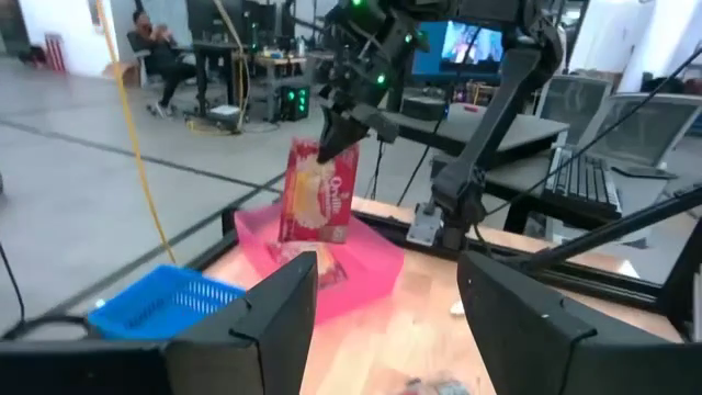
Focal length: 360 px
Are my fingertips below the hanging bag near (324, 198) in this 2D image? yes
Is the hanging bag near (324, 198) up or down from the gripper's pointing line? down
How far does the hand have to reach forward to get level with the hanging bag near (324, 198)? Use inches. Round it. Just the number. 15
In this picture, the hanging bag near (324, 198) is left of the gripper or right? left
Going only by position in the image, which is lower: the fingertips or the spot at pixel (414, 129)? the fingertips
